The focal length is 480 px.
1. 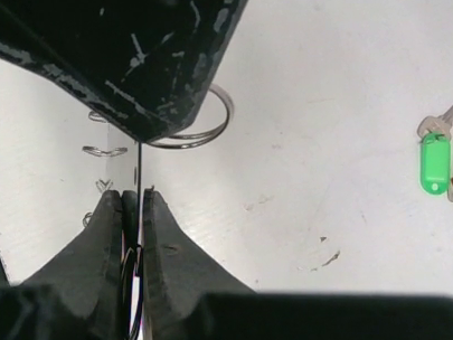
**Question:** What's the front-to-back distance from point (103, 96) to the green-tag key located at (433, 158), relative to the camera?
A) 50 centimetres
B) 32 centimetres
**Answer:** B

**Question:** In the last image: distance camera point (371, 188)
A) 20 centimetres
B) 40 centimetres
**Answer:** B

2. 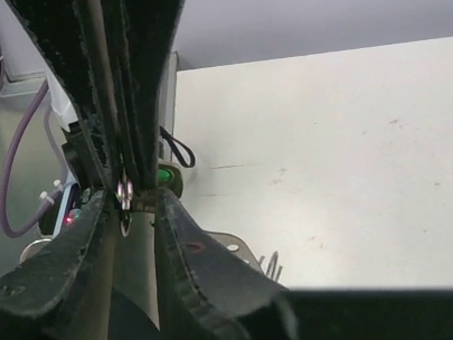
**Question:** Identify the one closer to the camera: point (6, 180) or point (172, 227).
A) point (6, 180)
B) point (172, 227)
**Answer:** B

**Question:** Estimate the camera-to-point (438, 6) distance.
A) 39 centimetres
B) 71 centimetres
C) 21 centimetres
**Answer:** B

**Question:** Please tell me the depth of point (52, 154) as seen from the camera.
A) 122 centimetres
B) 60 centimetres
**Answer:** B

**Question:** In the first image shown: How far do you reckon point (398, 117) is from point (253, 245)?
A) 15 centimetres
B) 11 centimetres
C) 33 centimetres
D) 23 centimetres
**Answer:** A

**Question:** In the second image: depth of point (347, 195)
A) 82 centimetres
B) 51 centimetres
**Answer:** B

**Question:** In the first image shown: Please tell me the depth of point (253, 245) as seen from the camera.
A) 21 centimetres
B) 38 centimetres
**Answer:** B

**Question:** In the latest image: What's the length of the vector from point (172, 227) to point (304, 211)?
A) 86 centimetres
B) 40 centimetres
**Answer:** B

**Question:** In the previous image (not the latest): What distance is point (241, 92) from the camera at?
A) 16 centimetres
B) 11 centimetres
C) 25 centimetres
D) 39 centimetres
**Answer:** D

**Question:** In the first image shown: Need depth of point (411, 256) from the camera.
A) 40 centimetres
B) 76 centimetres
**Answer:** A

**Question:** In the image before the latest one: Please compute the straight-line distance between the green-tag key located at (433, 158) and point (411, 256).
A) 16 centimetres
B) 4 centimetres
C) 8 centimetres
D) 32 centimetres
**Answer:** C

